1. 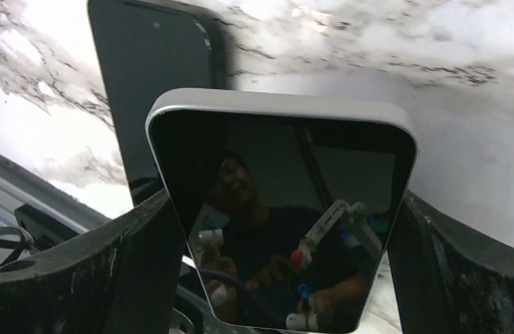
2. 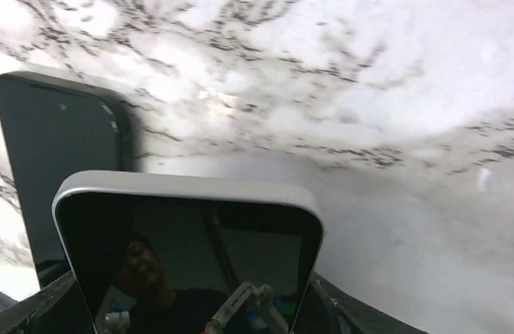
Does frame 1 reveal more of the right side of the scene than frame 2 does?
No.
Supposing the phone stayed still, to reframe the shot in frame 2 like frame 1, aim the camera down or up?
Down.
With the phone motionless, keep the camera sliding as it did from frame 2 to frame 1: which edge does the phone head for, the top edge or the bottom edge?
The top edge.
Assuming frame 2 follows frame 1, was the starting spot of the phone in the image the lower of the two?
No.
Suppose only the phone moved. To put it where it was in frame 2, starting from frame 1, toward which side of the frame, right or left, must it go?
Left.
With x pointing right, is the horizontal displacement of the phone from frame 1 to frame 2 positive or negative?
Negative.
